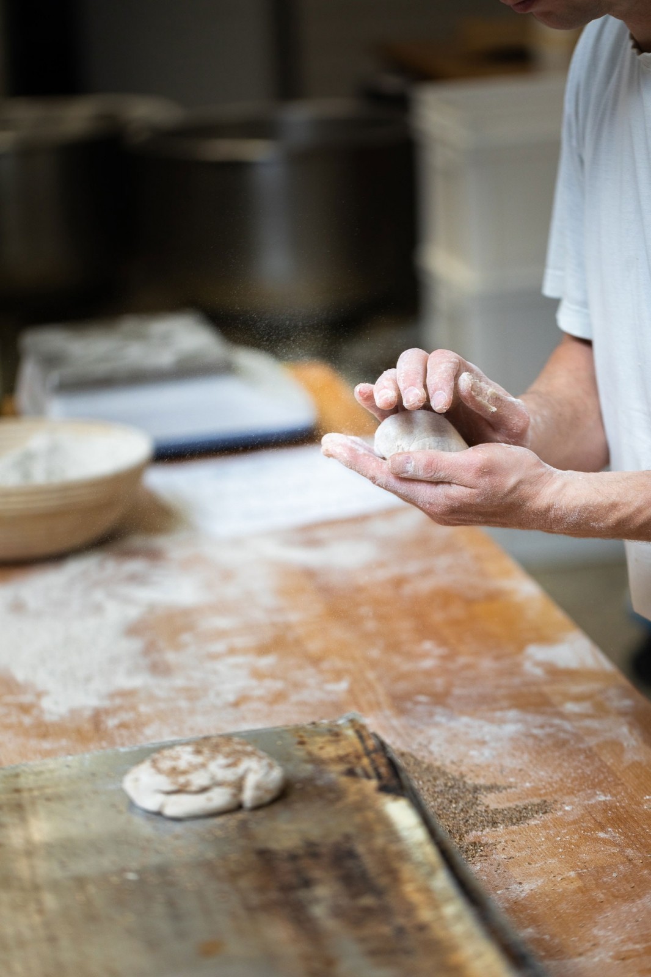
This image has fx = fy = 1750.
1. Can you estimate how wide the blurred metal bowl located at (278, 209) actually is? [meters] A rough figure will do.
0.5 m, roughly.
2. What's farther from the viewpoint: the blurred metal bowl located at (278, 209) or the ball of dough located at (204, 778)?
My answer is the blurred metal bowl.
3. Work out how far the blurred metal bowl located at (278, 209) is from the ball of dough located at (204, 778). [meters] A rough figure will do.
Best guess: 2.2 m.
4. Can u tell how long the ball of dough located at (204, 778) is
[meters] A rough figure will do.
It's about 0.1 m long.
